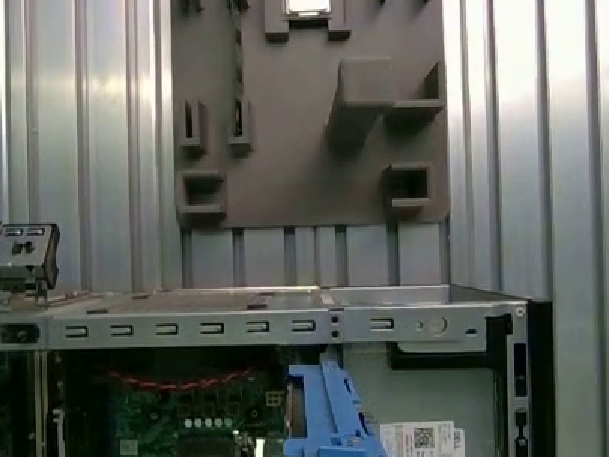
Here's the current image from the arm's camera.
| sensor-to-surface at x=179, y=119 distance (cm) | 43.3 |
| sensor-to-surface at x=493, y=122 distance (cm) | 46.4 |
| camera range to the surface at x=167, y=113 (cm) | 46.0 |
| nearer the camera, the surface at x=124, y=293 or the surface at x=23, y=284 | surface at x=23, y=284 |
